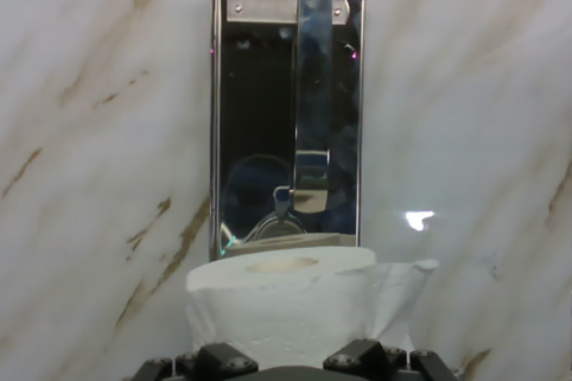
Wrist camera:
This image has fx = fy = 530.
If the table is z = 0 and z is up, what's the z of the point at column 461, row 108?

It's 0 mm up.

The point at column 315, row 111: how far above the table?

Its height is 72 mm.

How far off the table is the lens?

It's 355 mm up.

